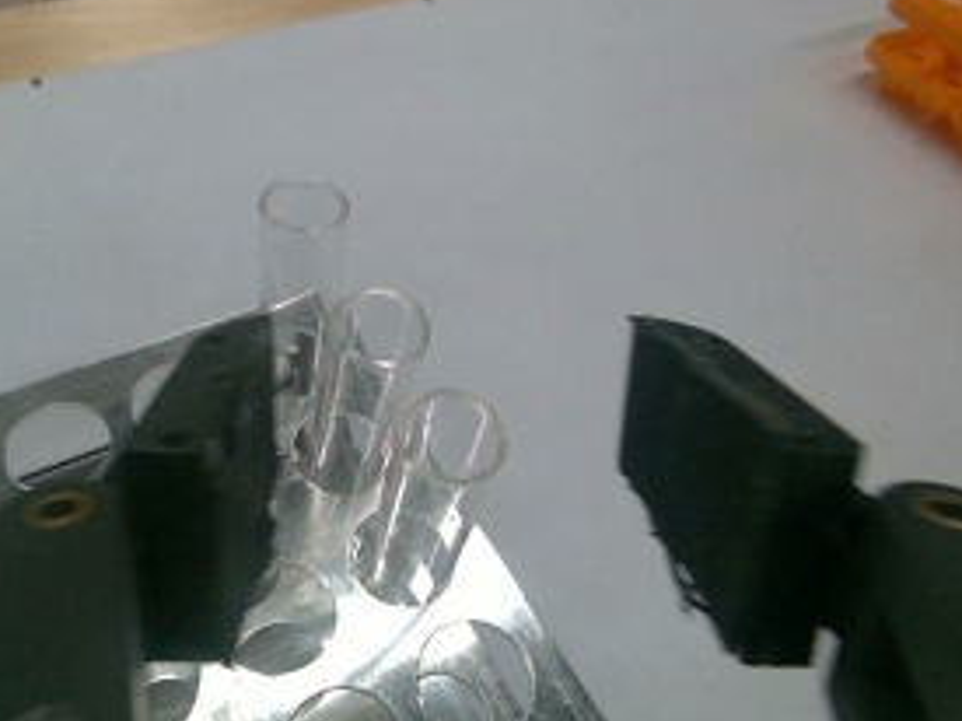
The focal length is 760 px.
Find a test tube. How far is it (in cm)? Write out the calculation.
Position in the image: (439, 491)
Opposite edges: (386, 479), (469, 517)
Span in pixels = sqrt((469 - 386)^2 + (517 - 479)^2) = 91 px
Physical span ≈ 1.6 cm
Distance = focal length * physical span / span in pixels = 760 * 1.6 / 91 = 13.4 cm
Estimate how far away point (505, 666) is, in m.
0.12
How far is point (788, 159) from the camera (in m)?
0.33
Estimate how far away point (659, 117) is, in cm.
34.6
